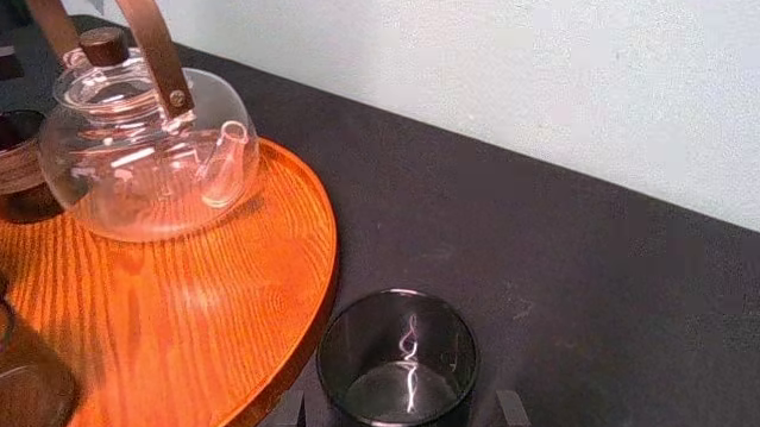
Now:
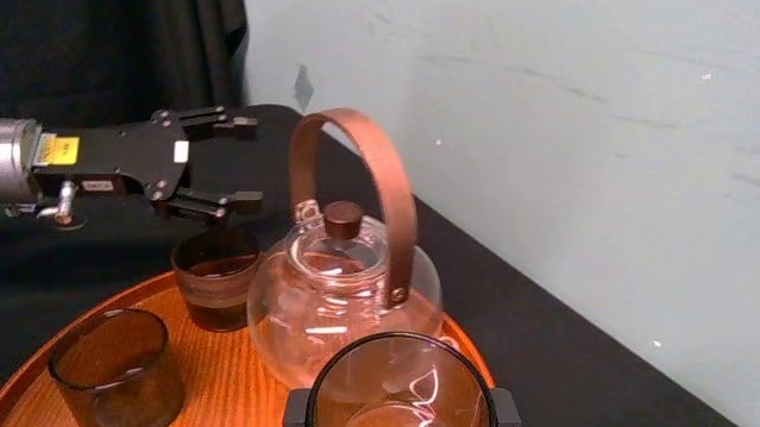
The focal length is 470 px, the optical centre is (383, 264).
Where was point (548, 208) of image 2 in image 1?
[347, 20]
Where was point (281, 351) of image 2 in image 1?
[93, 200]
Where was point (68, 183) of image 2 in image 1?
out of view
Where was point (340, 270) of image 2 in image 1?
[122, 96]
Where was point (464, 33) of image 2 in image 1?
out of view
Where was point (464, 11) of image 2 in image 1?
out of view
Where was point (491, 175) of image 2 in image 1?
[290, 7]
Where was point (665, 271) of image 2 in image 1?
[453, 40]
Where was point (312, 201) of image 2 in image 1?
[80, 48]
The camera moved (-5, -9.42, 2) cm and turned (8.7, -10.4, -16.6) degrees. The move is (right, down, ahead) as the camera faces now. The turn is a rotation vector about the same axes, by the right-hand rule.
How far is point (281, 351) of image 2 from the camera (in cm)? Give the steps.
Same point in image 1: (93, 200)
Lens distortion: small
Without the rotation = (93, 200) rotated by (-8.7, 10.4, 16.6) degrees = (220, 213)
Disparity in y = 213 - 351 = -138 px
Pixels from centre = 213 - 264 = -51 px
Depth = (focal length * move down - pixels from centre * move ahead) / disparity = (470 * (-9.42) - (-51) * 2) / (-138) = (-4427.4 - (-102)) / (-138) = -4325.4 / (-138) = 31.3 cm
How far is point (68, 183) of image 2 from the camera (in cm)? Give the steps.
Same point in image 1: out of view, so can't triangulate
Estimated depth: about 31.4 cm
